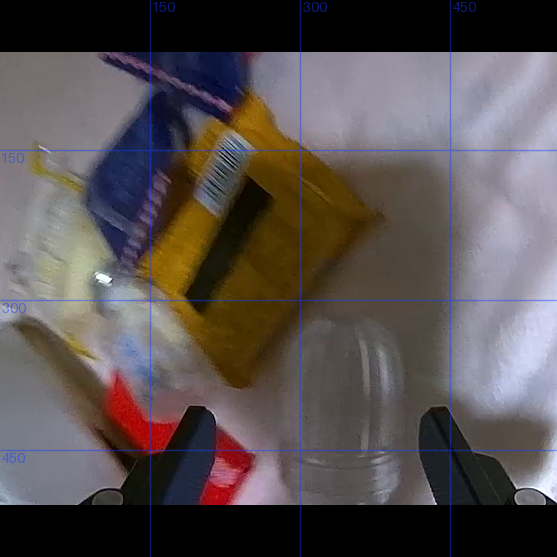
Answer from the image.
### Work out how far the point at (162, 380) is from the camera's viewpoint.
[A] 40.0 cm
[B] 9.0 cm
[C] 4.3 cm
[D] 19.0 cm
[D]

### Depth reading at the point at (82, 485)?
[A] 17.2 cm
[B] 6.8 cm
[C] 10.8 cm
[A]

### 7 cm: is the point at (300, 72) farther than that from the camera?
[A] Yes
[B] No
[A]

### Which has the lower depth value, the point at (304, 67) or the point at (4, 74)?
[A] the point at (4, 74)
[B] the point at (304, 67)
[B]

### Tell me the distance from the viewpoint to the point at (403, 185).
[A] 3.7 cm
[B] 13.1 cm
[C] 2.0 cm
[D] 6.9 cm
[B]

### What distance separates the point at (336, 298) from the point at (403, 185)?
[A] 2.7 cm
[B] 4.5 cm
[B]

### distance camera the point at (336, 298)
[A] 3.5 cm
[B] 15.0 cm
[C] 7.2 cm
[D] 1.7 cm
[B]

